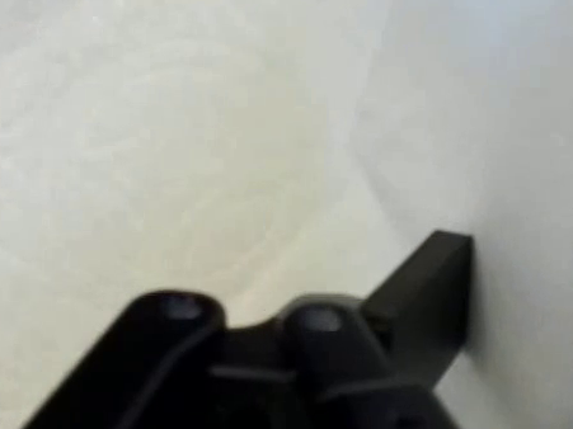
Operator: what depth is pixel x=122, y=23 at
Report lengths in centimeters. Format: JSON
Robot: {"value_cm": 20.4}
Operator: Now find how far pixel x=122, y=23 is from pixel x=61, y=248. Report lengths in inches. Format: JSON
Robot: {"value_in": 2.0}
